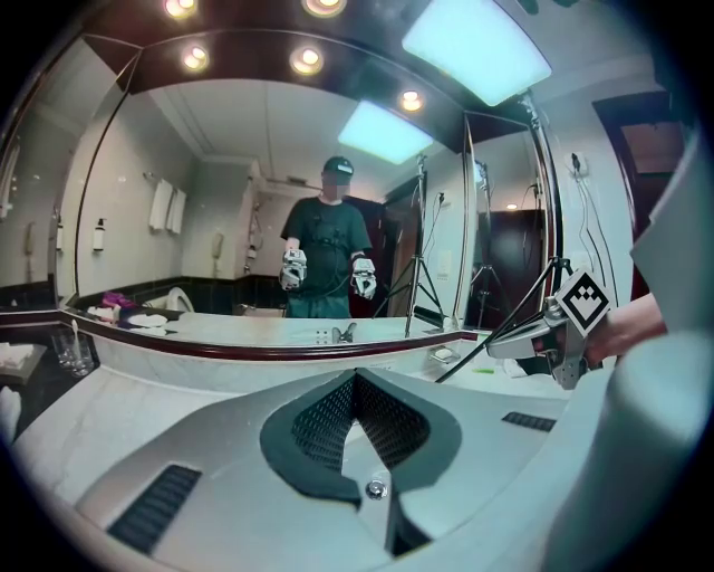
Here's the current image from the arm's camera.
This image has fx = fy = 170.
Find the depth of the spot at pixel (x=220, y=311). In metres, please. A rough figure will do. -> approx. 1.5 metres
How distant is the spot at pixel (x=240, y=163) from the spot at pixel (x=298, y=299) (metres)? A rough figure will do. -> approx. 1.7 metres
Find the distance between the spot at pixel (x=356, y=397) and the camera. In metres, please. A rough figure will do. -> approx. 0.1 metres
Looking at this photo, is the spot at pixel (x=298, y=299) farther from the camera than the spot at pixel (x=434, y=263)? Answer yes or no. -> no
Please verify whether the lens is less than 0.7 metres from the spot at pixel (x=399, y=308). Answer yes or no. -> no
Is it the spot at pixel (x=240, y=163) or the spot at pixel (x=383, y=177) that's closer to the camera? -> the spot at pixel (x=240, y=163)
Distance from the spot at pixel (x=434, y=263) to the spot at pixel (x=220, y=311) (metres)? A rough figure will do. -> approx. 2.0 metres
